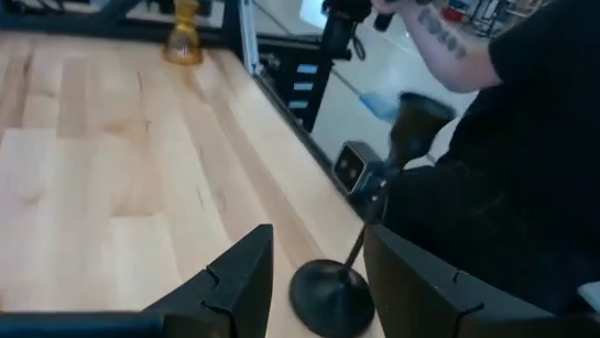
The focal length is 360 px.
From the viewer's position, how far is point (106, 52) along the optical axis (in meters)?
0.542

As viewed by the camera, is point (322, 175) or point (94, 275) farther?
point (322, 175)

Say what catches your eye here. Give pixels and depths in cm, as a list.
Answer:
- dark shirt (528,141): 64.4 cm

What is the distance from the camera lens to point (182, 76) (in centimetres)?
53.9

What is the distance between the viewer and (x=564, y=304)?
610 millimetres

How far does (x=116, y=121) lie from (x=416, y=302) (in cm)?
41.0

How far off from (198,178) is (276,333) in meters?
0.175

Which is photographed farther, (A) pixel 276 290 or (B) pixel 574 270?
(B) pixel 574 270

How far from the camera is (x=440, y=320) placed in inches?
2.51

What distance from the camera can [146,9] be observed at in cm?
64.4

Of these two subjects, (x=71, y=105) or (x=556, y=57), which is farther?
(x=556, y=57)

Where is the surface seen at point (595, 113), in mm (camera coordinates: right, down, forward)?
(446, -83, 551)

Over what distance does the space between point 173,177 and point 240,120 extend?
0.155 metres

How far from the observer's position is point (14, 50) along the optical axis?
47.3 cm

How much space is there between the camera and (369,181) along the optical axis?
36.6cm

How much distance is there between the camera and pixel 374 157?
1.210 feet

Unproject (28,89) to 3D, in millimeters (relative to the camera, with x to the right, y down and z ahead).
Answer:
(-320, -93, 406)

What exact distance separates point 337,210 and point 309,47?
18.82 inches
